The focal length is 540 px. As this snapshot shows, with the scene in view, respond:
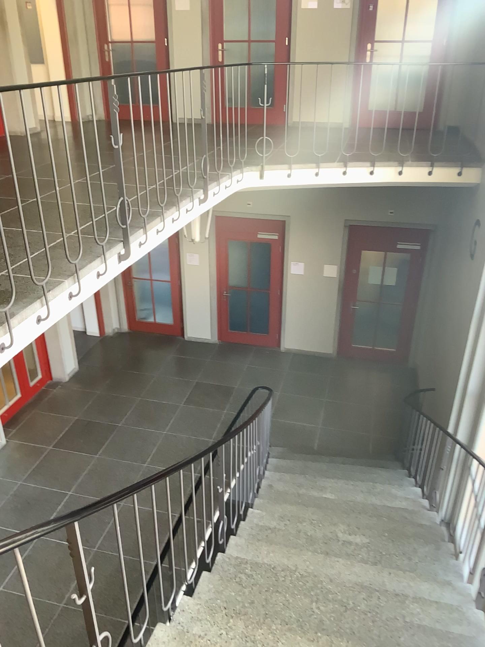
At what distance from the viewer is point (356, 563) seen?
11.8 ft

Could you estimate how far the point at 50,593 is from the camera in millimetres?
1749

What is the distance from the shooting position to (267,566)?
3459 millimetres

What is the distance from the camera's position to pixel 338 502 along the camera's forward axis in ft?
16.0

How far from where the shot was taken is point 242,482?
181 inches

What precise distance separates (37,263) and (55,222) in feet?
0.77

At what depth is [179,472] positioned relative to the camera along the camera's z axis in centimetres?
264

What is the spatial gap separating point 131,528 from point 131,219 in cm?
199

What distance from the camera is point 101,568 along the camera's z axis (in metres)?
2.01

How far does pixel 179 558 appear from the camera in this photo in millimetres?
2838

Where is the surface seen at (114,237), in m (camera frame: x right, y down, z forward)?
(-0.80, -0.52, 3.31)

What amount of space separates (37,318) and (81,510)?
1089 mm

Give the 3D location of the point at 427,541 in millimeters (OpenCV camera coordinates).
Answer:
(1442, 1723, 4234)

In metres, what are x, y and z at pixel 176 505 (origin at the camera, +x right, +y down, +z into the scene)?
(-0.33, 0.91, 2.67)

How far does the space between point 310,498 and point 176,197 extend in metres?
2.93

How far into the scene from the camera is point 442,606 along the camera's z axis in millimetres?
3160
